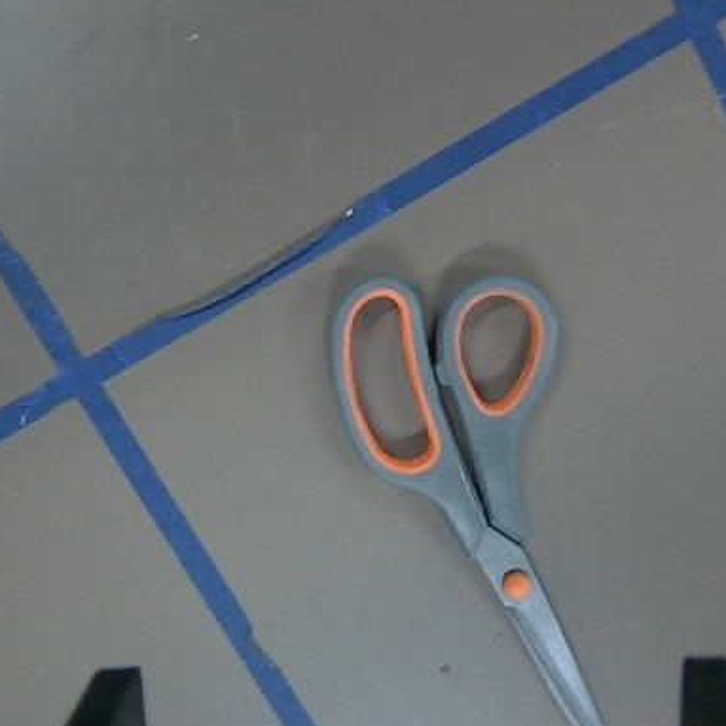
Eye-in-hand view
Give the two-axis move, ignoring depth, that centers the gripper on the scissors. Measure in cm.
Right: 3.2 centimeters and up: 0.4 centimeters.
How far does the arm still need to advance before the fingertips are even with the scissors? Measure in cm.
14.7 centimeters.
